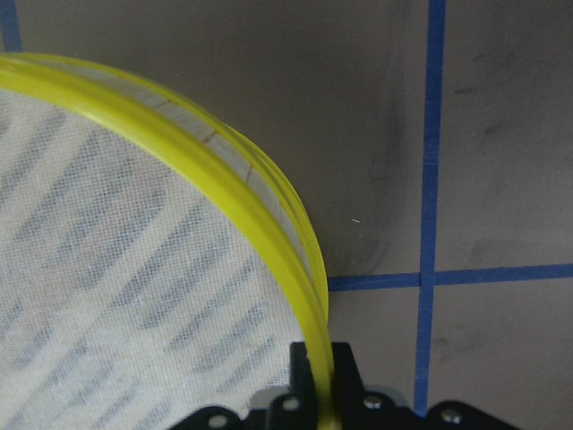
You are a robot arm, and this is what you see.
Q1. Which is farther from the spot the photo was taken from, the point at column 213, row 322 or the point at column 288, row 126? Reply in plain English.
A1. The point at column 288, row 126, by depth.

Q2. Find the real distance, not the image one, between the point at column 387, row 271 and the point at column 74, row 329. Reply in plain English.
A2. Looks like 18.5 centimeters.

Q3. What's the depth of the point at column 289, row 38 in this frame? Reply in plain English.
A3. Somewhere near 23.7 centimeters.

Q4. Taking depth into account, what's the distance between the point at column 289, row 38 and the point at column 213, row 322? Reply in plain English.
A4. The distance is about 16.5 centimeters.

Q5. Between the point at column 339, row 375 and the point at column 387, row 271, which is further from where the shot was taken? Reply in plain English.
A5. The more distant is the point at column 387, row 271.

Q6. In the actual world, the point at column 288, row 126 is how far from the point at column 114, row 308? Reply in plain English.
A6. Straight line: 14.2 centimeters.

Q7. How far into the scene is the point at column 74, row 329, counting from the camera? Reply in plain English.
A7. Approximately 16.3 centimeters.

Q8. How far is the point at column 114, row 308 from me, looking through this camera? Reply in plain English.
A8. Estimated at 16.1 centimeters.

